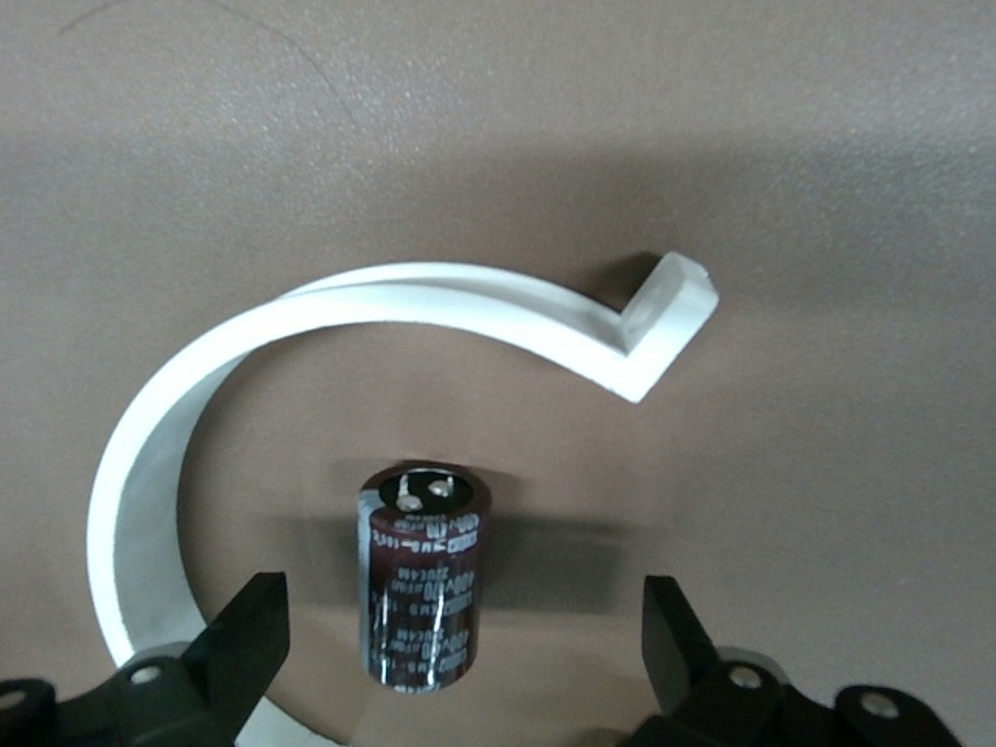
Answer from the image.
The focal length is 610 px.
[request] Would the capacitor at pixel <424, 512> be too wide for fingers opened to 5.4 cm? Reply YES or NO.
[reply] NO
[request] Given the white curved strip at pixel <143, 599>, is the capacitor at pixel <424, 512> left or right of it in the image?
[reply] right
